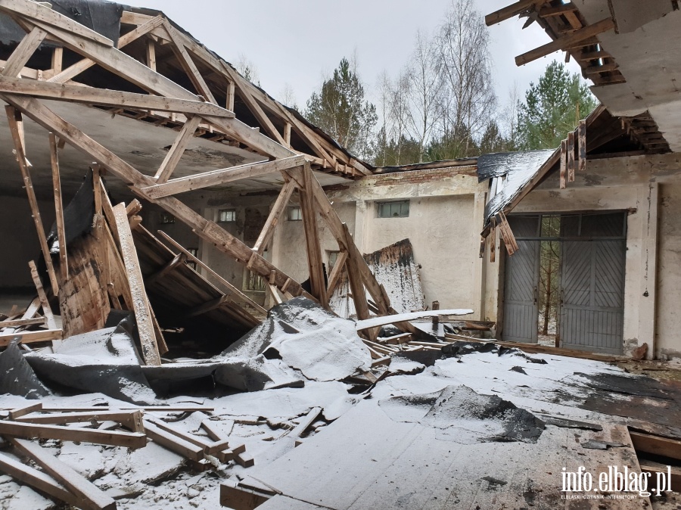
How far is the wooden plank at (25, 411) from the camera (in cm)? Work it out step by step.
Edge pixels: (8, 416), (42, 405)
Physical size ≈ 25.8 cm
Apparent size = √((42 - 8)² + (416 - 405)²) = 36 px
Focal length ≈ 430 px
Depth = focal length × physical size / apparent size = 430 × 25.8 / 36 = 308.2 cm
